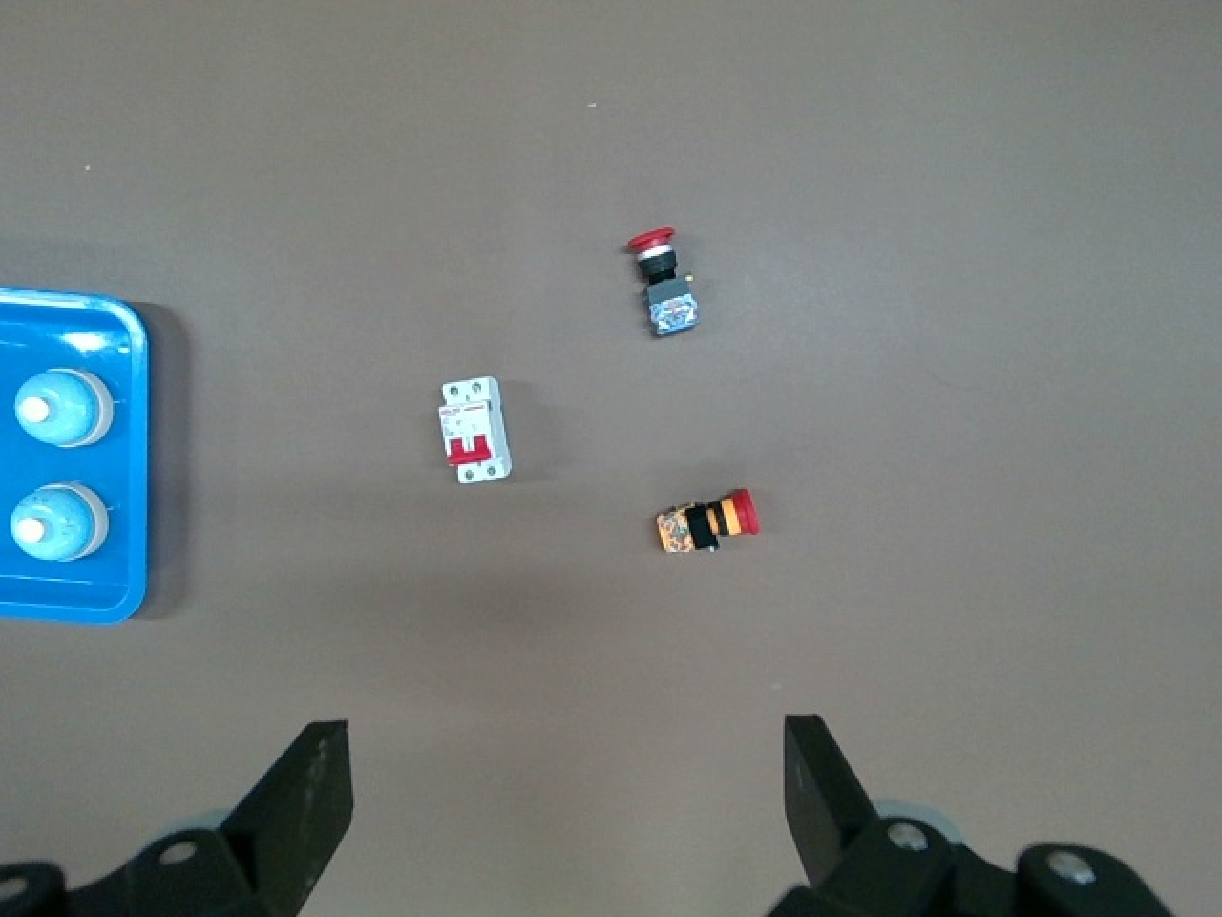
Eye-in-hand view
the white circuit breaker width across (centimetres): 4.3
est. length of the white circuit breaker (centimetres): 7.5
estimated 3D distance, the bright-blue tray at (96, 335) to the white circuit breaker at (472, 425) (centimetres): 33.4
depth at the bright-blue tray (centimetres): 59.7
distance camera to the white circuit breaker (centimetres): 53.8
